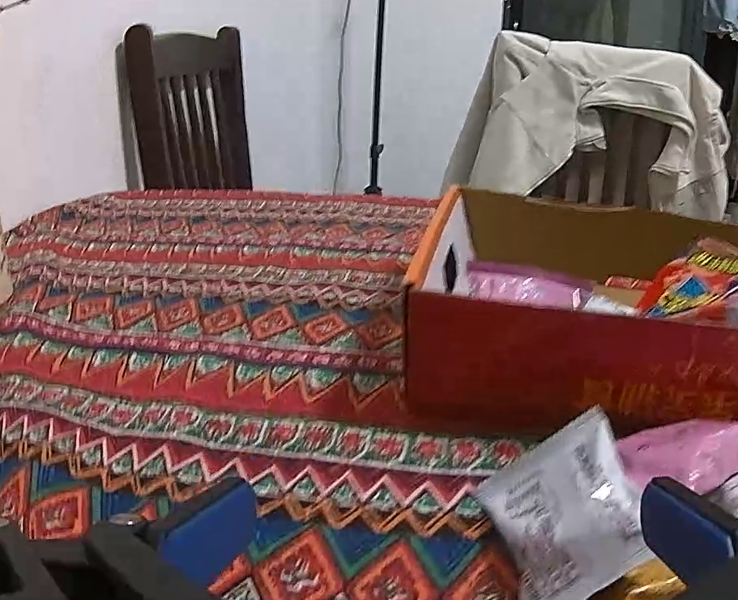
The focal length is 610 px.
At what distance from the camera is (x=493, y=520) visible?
235 mm

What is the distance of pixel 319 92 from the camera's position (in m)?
1.62

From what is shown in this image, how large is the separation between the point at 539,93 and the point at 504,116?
0.09 m

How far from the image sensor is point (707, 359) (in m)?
0.26

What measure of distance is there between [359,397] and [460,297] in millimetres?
86

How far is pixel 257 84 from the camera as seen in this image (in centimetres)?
127.9

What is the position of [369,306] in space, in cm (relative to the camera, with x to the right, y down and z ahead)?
(0.0, 0.4, 43.2)

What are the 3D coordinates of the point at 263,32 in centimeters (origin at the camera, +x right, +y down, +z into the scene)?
(-25.3, -60.8, 127.8)

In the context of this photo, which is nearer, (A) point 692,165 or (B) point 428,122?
(A) point 692,165

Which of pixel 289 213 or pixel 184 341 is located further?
pixel 289 213

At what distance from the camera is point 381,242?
562 mm

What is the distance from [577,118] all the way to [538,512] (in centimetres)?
108.3

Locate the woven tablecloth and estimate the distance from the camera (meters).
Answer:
(147,345), 0.372 meters

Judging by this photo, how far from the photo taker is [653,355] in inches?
10.30

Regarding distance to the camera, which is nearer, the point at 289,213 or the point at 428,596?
the point at 428,596

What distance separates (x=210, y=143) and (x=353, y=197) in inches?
19.38

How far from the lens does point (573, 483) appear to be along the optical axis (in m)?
0.21

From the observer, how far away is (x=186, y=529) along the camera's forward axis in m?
0.10
